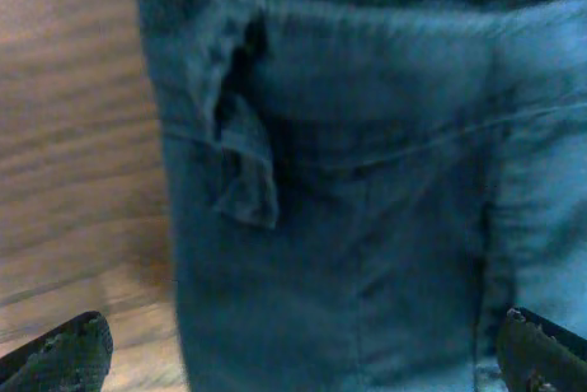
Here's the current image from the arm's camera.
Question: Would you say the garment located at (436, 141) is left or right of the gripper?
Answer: Right

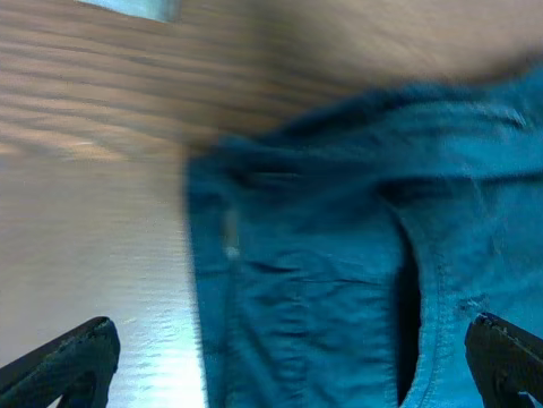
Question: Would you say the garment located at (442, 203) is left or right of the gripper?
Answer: Right

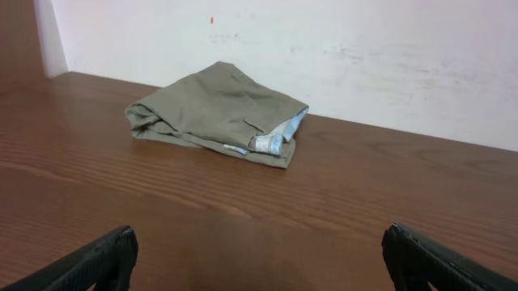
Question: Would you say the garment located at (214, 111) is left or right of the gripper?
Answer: Left

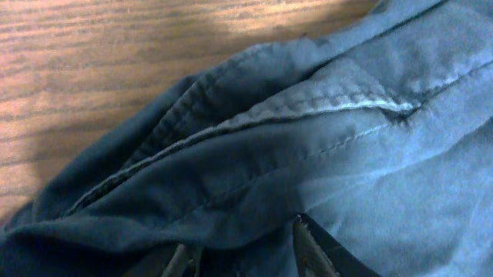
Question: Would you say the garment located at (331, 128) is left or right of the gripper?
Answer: Right

